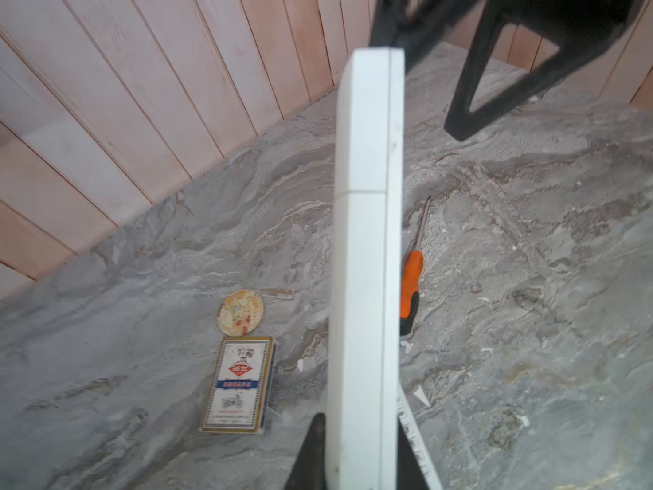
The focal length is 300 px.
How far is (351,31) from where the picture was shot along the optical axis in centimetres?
62.7

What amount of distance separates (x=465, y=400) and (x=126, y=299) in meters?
0.443

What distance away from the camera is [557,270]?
32.3 cm

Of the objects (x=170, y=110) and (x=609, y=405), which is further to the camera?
(x=170, y=110)

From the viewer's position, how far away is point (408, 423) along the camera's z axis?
275 millimetres

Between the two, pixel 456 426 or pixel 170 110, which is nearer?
pixel 456 426

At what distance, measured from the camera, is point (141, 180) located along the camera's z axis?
537 mm

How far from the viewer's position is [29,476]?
33.1 centimetres

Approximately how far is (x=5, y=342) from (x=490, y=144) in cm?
74.0

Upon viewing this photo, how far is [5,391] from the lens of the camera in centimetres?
39.5

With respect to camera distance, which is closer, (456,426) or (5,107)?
(456,426)

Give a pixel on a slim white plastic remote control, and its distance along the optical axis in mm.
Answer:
(363,260), 65 mm

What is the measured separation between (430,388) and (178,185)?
0.528 meters

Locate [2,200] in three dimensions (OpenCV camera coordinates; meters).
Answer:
(-0.434, -0.055, 0.448)

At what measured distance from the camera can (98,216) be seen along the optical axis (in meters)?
0.525

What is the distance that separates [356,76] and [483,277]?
1.087 ft

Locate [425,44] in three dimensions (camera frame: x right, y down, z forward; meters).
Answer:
(0.031, -0.057, 0.091)

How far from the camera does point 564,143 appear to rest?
1.395ft
